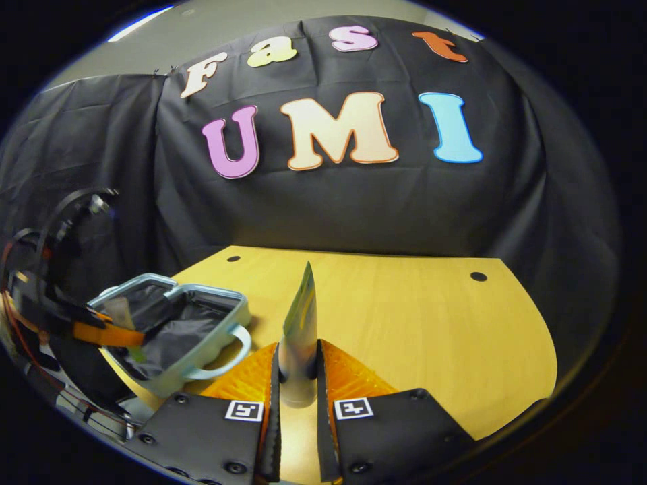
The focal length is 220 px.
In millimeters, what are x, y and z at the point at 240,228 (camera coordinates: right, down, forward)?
(-342, -70, 848)

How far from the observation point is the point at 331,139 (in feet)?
2.08

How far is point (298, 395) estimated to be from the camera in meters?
0.10

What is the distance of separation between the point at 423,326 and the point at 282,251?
0.61 m

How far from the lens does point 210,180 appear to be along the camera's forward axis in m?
0.78

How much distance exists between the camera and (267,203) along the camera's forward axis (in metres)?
0.77

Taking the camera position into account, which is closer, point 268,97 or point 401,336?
point 401,336

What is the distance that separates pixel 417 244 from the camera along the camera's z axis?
71.4cm

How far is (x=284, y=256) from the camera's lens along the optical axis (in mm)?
798

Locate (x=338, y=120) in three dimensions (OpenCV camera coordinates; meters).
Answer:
(0.063, -0.454, 0.607)

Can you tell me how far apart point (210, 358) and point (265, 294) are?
0.882ft

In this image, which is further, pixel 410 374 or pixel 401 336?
pixel 401 336

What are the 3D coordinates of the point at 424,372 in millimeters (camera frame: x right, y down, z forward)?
(187, 253, 283)

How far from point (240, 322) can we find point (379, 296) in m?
0.34

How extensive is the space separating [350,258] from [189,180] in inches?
31.39

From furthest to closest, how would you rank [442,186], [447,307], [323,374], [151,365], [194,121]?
[194,121]
[442,186]
[447,307]
[151,365]
[323,374]

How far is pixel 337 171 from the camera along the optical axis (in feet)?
2.21

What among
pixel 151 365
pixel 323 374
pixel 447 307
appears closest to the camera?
pixel 323 374

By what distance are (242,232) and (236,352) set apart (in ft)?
2.00

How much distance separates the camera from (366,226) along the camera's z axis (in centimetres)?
73.2

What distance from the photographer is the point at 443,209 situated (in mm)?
639

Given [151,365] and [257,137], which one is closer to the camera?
[151,365]

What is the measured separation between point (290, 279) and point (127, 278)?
2.789ft
